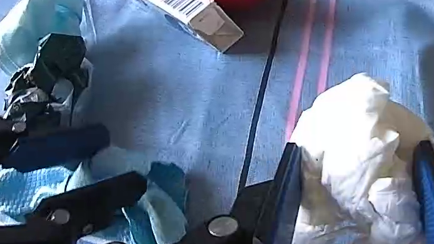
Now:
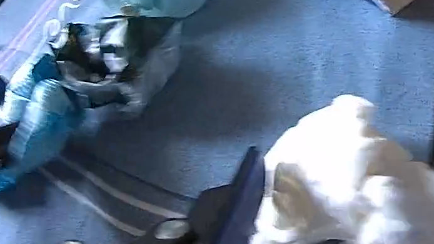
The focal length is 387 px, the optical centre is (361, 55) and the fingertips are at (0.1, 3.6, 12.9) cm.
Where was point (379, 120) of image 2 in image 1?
[203, 144]
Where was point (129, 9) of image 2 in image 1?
[19, 76]
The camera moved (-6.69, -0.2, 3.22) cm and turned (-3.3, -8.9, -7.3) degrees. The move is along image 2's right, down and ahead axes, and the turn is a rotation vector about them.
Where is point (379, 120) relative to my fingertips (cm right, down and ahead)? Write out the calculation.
In image 1: (203, 144)
Lens distortion: too large to triangulate
Depth: about 17.4 cm
Right of the camera = (x - centre x) * depth / focal length = (379 - 361) * 17.4 / 387 = 0.8 cm
Down from the camera = (y - centre y) * depth / focal length = (120 - 55) * 17.4 / 387 = 2.9 cm
From the fingertips = (right, down, depth) - fingertips = (0.8, 2.9, 17.4) - (0.1, 3.6, 12.9) = (0.7, -0.7, 4.5) cm
Would the fingertips close on that exact spot? no
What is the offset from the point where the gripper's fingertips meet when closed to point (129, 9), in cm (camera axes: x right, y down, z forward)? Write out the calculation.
In image 1: (19, 76)
Lens distortion: too large to triangulate
Depth: about 18.9 cm
Right of the camera: about -13.2 cm
Down from the camera: about -2.6 cm
From the fingertips = (right, down, depth) - fingertips = (-13.2, -2.6, 18.9) - (0.1, 3.6, 12.9) = (-13.3, -6.2, 6.0) cm
Would the fingertips close on that exact spot? no
